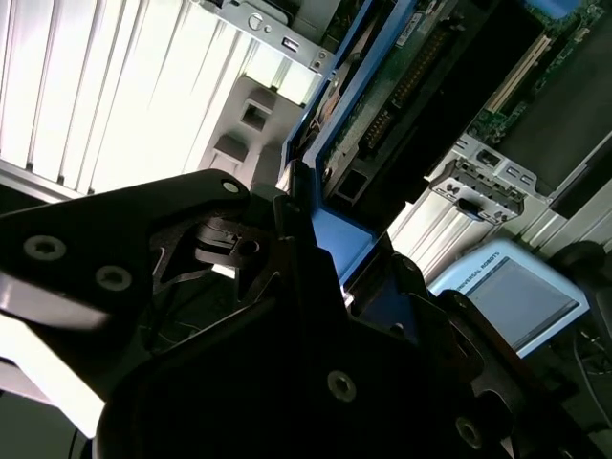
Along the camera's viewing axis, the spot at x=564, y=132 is 34.7 cm out.
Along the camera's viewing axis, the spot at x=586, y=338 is 167.1 cm out.
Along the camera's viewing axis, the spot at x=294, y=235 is 10.5 cm out.
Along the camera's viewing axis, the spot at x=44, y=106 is 44.9 cm out.
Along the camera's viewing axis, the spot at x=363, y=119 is 13.3 cm out.
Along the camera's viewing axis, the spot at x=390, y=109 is 12.2 cm out.
